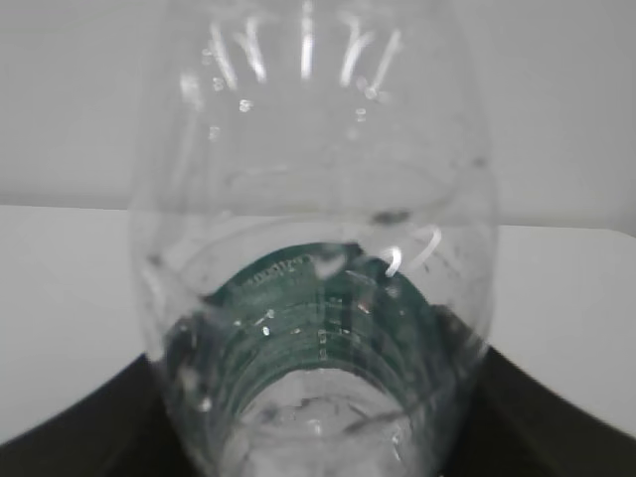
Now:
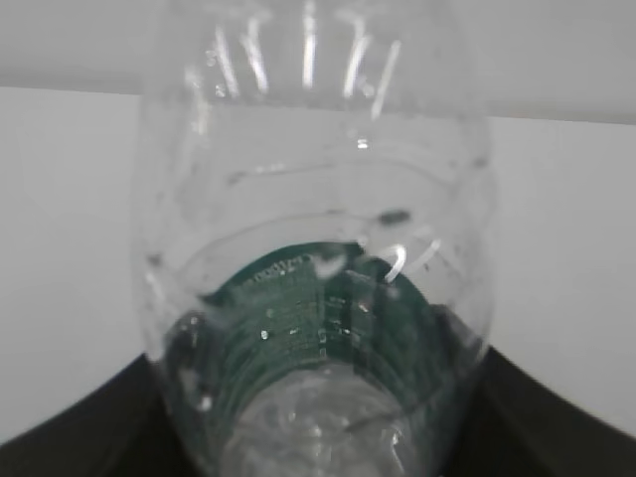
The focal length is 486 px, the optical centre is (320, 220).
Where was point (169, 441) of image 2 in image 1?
on the gripper
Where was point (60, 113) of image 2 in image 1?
[126, 231]
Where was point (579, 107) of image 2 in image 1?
[499, 216]
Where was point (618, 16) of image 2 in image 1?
[513, 158]
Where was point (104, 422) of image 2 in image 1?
on the gripper
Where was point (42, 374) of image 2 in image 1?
hidden
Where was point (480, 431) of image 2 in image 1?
on the gripper
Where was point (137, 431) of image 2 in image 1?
on the gripper
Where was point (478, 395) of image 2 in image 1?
on the gripper
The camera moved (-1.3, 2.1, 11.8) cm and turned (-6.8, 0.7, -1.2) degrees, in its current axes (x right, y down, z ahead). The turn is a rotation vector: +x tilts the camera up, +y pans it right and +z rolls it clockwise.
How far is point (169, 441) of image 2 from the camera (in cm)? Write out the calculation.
Same point in image 1: it moves with the camera, so can't triangulate
Estimated depth ≈ 8.2 cm
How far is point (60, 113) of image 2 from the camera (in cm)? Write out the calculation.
Same point in image 1: (126, 231)
Lens distortion: small
With the camera's turn undone = (126, 231) rotated by (6.8, -0.7, 1.2) degrees = (119, 169)
Shift in x = 119 - 60 = 59 px
Pixels from centre = 119 - 320 = -201 px
Depth = (focal length · move right - pixels from centre · move ahead) / shift = (486 · (-1.3) - (-201) · 11.8) / 59 = (-631.8 - (-2371.8)) / 59 = 1740 / 59 = 29.5 cm
